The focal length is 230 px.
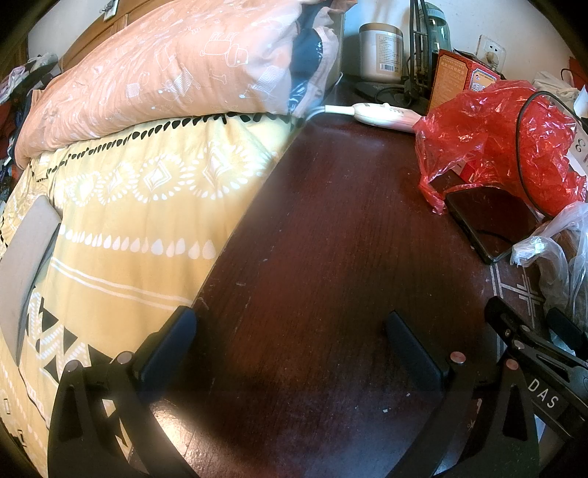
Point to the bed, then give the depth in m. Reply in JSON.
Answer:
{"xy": [147, 228], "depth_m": 0.227}

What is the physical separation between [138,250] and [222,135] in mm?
171

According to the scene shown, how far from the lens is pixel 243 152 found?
236mm

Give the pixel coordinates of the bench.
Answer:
(331, 239)

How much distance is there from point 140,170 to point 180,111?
0.339 feet

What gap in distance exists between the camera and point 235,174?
0.228 metres

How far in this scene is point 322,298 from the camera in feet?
0.319

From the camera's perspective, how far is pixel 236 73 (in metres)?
0.183

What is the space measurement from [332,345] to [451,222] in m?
0.128

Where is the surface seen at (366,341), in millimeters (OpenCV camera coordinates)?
(31, 40, 86)

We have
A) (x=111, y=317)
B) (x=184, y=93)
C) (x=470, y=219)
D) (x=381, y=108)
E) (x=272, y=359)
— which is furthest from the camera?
(x=381, y=108)

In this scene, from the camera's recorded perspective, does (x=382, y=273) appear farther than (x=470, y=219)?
No

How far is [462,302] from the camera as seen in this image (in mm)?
98

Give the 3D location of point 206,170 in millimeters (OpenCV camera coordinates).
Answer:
(-101, -89, 241)

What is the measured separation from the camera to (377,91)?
34.7 cm

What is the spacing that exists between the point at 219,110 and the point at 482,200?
30.9 centimetres

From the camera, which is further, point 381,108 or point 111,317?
point 381,108

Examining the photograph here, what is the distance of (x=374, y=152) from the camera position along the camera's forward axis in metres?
0.203

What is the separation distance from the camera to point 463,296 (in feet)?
0.329

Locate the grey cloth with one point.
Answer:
(26,265)
